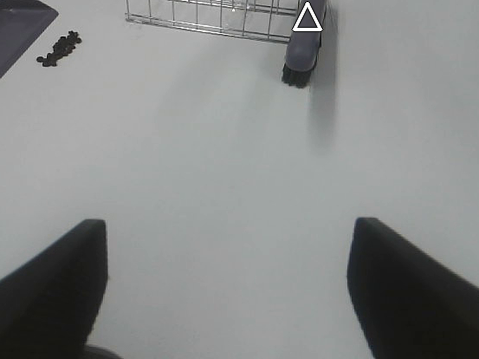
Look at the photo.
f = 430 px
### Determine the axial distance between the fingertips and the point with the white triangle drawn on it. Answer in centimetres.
43.2 cm.

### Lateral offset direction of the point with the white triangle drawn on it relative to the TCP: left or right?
Right.

